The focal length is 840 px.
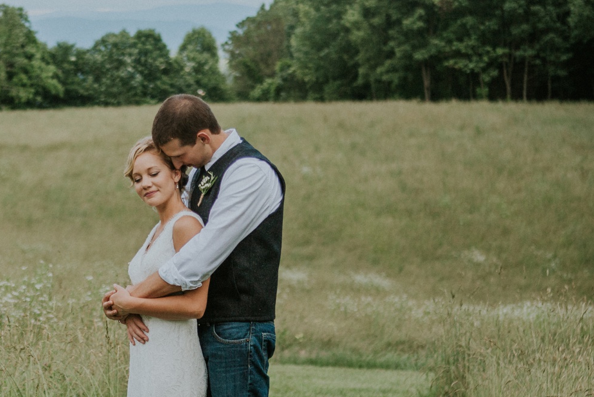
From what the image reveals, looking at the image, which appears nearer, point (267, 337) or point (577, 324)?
point (267, 337)

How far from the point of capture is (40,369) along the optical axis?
599 centimetres

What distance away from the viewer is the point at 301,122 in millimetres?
35990

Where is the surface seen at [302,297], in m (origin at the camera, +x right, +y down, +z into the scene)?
(0.10, 2.14, 18.19)

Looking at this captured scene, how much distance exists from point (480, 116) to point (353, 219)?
42.3 feet

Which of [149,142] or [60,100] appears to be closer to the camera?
[149,142]

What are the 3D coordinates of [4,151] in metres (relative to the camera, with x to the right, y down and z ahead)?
(-11.86, -1.93, 32.84)

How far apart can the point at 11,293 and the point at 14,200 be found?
20995 millimetres

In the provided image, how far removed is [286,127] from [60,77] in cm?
3910

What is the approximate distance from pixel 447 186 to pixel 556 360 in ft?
69.7

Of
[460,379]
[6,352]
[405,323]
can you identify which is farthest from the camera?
[405,323]

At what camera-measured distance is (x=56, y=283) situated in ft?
37.7

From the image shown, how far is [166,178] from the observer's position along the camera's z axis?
4.16 m

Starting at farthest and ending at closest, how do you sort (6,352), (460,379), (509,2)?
1. (509,2)
2. (460,379)
3. (6,352)

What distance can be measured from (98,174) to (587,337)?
79.0ft

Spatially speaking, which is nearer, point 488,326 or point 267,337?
point 267,337

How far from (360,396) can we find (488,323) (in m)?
1.72

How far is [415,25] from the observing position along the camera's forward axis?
50.1 metres

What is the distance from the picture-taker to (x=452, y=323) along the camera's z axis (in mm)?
9647

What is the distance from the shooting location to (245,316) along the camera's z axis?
13.6ft

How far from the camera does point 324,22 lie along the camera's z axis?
197 ft

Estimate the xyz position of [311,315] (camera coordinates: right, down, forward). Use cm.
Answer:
(26, 222, 1605)

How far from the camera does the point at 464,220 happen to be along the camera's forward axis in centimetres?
2624
